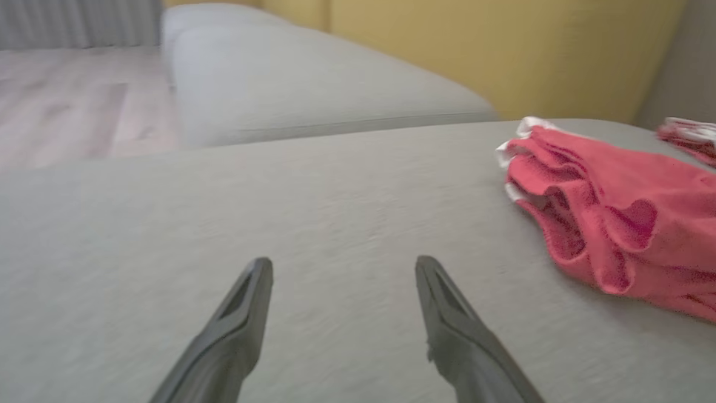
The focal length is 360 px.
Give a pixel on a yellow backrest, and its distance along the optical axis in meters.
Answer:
(496, 22), 0.774 meters

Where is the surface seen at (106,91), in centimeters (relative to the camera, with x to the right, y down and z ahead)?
(-126.8, -55.9, 180.7)

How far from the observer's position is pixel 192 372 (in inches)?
2.52

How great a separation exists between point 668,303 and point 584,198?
7.0 centimetres

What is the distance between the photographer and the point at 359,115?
59.6 centimetres

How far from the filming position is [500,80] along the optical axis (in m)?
0.779

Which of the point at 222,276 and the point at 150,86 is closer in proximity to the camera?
the point at 222,276

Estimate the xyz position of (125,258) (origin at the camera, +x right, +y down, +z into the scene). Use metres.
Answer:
(-0.127, 0.031, 0.189)

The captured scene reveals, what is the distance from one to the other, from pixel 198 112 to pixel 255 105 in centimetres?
11.1

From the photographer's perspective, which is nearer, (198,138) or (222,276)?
(222,276)

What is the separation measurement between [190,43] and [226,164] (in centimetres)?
94.2

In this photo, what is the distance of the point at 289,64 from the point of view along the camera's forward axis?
739mm

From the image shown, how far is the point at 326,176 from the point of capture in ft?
0.944

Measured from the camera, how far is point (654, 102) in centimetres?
80.5

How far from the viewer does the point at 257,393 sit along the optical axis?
5.18 inches

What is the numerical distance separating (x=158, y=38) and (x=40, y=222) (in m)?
3.496

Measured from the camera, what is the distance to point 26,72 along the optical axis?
2077mm
